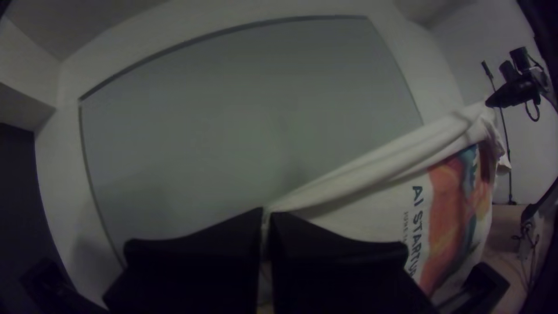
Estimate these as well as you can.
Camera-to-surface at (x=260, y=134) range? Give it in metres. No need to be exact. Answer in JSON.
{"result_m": 0.84}
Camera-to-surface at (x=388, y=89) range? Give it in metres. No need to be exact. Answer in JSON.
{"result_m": 0.95}
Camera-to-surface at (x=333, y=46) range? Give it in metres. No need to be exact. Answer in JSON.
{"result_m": 0.93}
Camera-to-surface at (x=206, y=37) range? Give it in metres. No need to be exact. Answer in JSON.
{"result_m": 0.85}
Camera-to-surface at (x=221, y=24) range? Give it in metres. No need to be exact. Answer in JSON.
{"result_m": 0.87}
